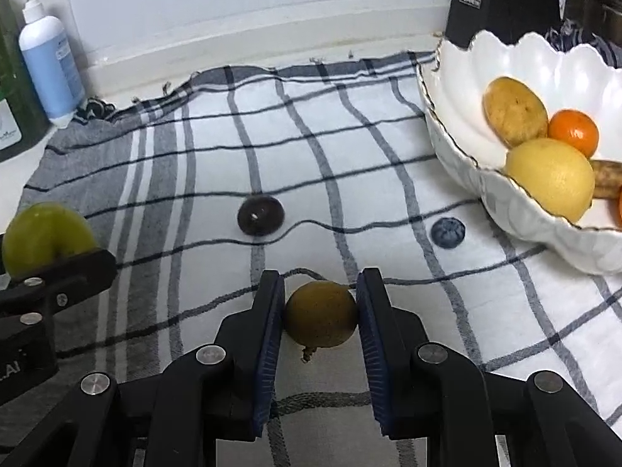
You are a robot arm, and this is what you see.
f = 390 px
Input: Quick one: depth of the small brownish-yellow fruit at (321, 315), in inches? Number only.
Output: 4.3
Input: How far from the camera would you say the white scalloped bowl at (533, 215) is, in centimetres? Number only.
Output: 16.5
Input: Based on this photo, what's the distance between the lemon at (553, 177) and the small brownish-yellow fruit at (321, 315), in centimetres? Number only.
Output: 16.2
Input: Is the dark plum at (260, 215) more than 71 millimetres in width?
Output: No
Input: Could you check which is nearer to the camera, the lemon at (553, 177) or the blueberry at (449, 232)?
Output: lemon
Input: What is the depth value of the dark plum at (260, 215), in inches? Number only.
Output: 9.4
